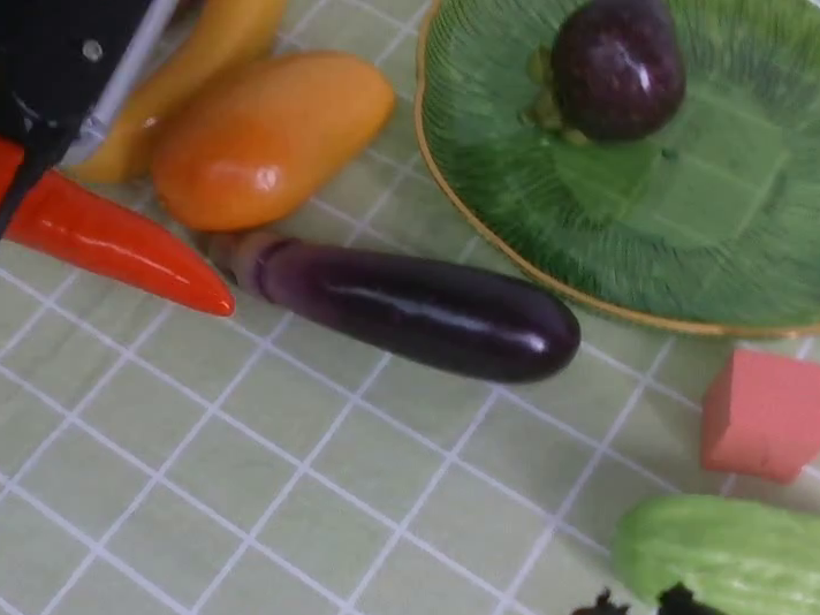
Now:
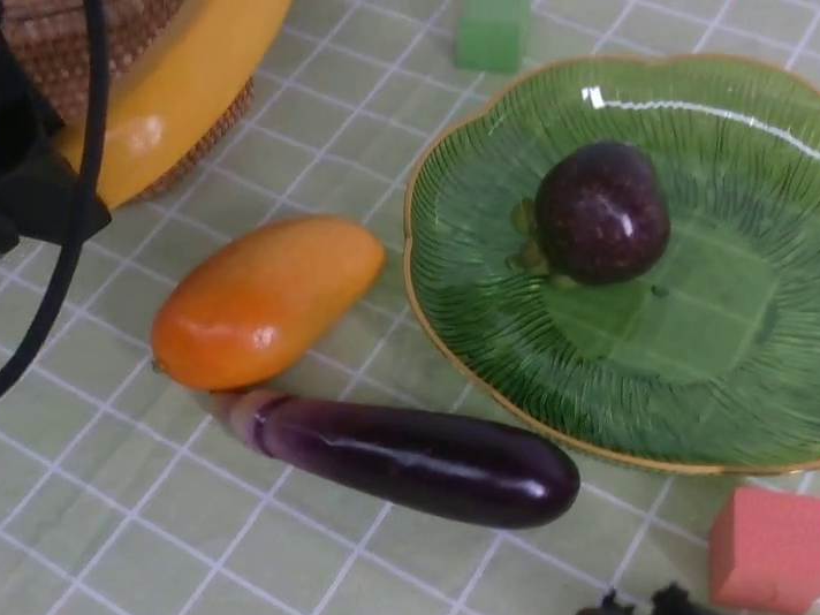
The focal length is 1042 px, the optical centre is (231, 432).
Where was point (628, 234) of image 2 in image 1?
[644, 86]
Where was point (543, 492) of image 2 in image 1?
[543, 346]
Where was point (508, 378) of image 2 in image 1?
[514, 234]
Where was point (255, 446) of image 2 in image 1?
[254, 290]
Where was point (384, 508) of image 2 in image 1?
[382, 358]
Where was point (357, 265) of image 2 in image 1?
[366, 108]
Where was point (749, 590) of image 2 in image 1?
[740, 454]
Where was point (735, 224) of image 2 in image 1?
[749, 89]
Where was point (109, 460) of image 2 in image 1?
[107, 297]
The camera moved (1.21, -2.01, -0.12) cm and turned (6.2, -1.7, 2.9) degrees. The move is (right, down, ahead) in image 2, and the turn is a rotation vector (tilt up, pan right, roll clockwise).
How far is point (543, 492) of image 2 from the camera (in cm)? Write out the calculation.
Match in image 1: (543, 346)
Lens distortion: small
With the camera's turn undone = (543, 346) rotated by (-6.2, 1.7, -2.9) degrees = (574, 442)
Parallax in y = 442 - 492 = -50 px
Pixels from centre = 442 - 432 = 10 px
Depth = (focal length * move down - pixels from centre * move ahead) / parallax = (1042 * (-2.01) - 10 * (-0.12)) / (-50) = (-2094.42 - (-1.2)) / (-50) = -2093.22 / (-50) = 41.9 cm
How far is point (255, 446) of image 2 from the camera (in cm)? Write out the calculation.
Match in image 1: (254, 290)
Lens distortion: small
With the camera's turn undone = (254, 290) rotated by (-6.2, 1.7, -2.9) degrees = (280, 402)
Parallax in y = 402 - 446 = -44 px
Pixels from centre = 402 - 432 = -30 px
Depth = (focal length * move down - pixels from centre * move ahead) / parallax = (1042 * (-2.01) - (-30) * (-0.12)) / (-44) = (-2094.42 - 3.6) / (-44) = -2098.02 / (-44) = 47.7 cm
